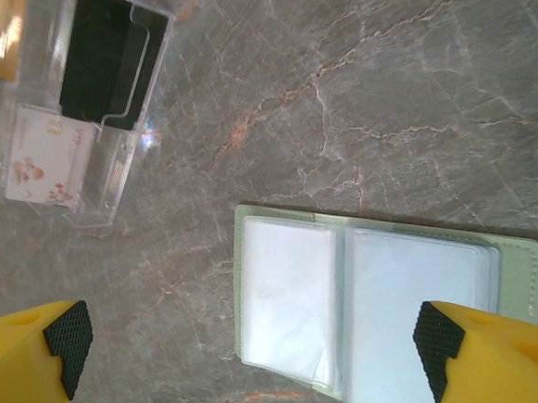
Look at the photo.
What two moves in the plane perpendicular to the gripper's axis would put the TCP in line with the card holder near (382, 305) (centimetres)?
6.5 cm right and 6.1 cm down
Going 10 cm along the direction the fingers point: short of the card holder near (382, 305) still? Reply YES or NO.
NO
